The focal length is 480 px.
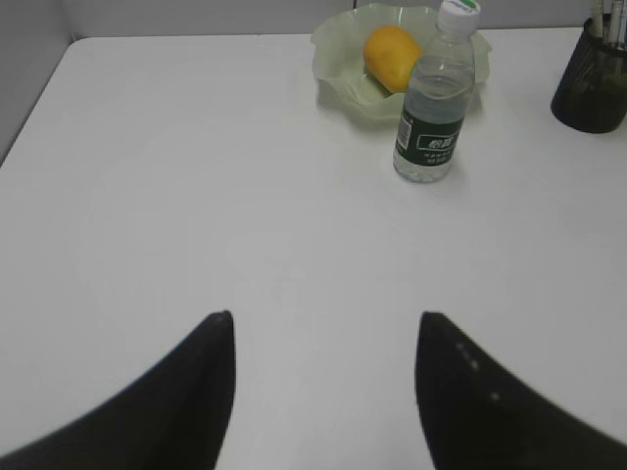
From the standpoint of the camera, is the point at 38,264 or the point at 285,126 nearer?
the point at 38,264

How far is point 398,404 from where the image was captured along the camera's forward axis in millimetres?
337

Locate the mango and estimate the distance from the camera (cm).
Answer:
[391, 57], 55.5 cm

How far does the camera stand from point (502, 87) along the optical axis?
600 millimetres

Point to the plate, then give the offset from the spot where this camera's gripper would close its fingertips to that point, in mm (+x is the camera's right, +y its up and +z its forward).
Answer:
[337,49], offset (27, 244, 476)

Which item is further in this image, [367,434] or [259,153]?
[259,153]

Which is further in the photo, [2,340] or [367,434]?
[2,340]

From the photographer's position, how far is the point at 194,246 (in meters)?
0.427

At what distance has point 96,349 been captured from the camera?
36.2 centimetres

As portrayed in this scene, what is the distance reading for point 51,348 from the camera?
1.187 feet

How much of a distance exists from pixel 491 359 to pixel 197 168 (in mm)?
435

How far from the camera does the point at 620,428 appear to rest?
0.328 metres

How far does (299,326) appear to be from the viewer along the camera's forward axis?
1.233ft

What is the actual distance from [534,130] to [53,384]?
521 mm

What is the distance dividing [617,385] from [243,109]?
0.445m

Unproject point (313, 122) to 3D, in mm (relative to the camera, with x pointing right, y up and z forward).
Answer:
(0, 109, 549)

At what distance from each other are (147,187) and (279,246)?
152mm

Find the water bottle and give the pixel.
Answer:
(435,92)

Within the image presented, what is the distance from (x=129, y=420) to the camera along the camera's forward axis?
0.238ft

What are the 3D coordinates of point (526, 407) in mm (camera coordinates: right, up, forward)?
(34, -30, 77)
